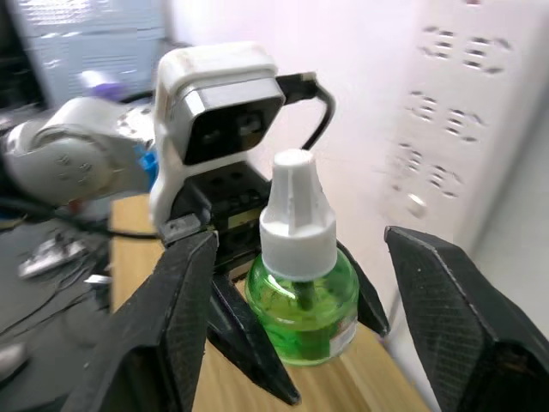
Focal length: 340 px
Would the small white cap near (x=298, y=218) go between two walls 2.2 inches apart?
A. No
B. Yes
Answer:
B. Yes
Depth reading at the small white cap near (x=298, y=218)?
A. 3.9 inches
B. 2.5 inches
Answer:
A. 3.9 inches
How long do you think the small white cap near (x=298, y=218) is?
A. 2.5 inches
B. 1.1 inches
C. 3.7 inches
D. 1.6 inches
Answer:
D. 1.6 inches
